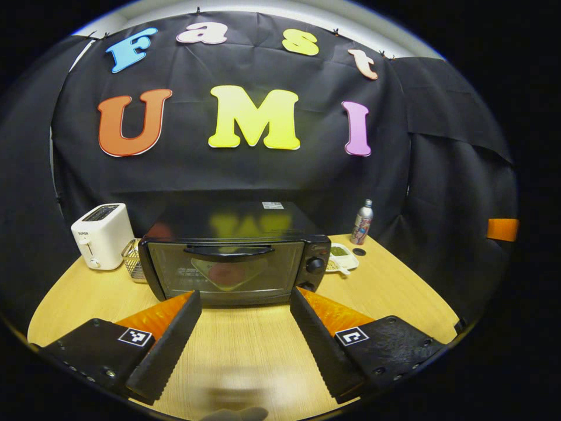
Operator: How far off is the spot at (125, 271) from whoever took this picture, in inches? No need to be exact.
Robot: 13 in.
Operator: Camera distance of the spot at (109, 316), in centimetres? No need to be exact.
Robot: 19 cm.
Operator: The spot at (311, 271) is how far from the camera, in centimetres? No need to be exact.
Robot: 31 cm.
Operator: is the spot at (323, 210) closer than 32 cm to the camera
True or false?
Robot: False.
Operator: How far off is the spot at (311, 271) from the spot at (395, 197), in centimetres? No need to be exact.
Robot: 88 cm.
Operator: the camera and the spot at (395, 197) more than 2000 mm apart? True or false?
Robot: False.
